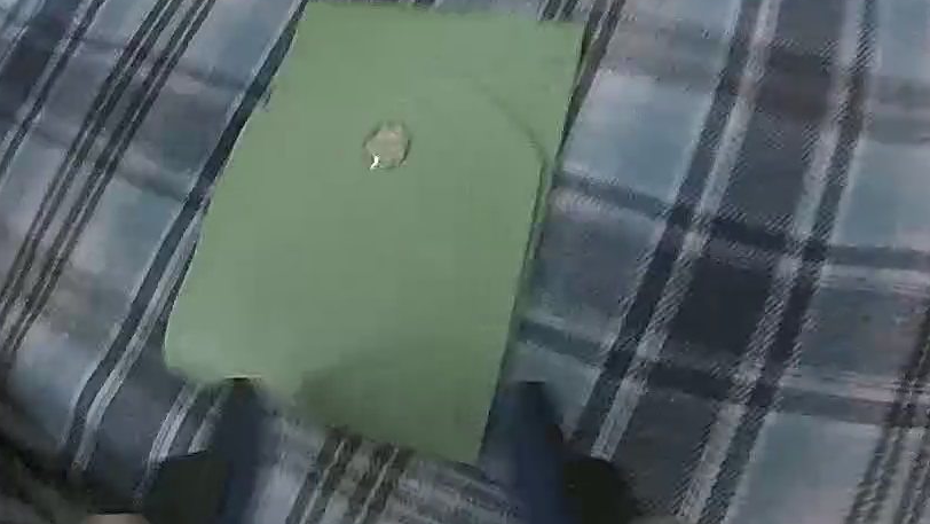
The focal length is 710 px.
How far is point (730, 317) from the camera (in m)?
0.12
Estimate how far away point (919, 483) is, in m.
0.10
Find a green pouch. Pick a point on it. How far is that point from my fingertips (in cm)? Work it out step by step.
Where the fingertips would meet: pixel (384, 412), depth ≈ 12.9 cm
Green pouch: pixel (381, 221), depth ≈ 14.7 cm
Forward = object depth - fingertip depth = 14.7 - 12.9 = 1.8 cm
Right of the fingertips ≈ 0.0 cm
Down from the fingertips ≈ -3.6 cm
Straight-line distance = sqrt(forward^2 + right^2 + down^2) = sqrt(1.8^2 + 0.0^2 + (-3.6)^2) = 4.0 cm
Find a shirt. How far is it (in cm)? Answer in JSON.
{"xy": [840, 141], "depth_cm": 12.3}
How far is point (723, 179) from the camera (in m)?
0.13
